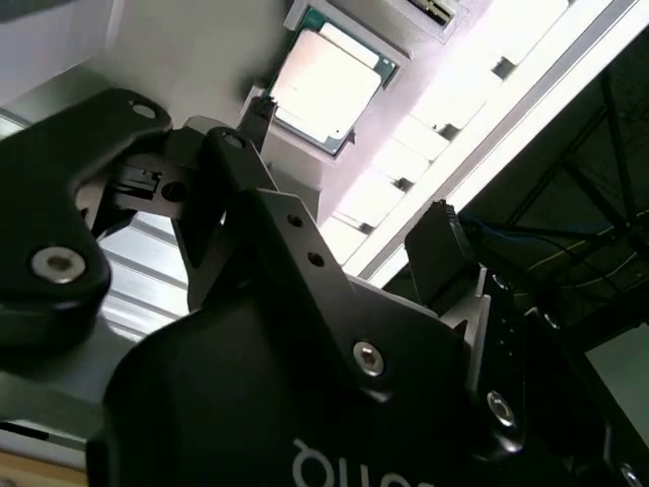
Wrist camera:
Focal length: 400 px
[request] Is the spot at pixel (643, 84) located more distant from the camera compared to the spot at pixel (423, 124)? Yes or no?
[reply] yes
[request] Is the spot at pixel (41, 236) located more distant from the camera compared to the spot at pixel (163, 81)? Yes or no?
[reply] no
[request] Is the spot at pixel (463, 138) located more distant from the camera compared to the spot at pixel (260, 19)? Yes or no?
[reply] yes
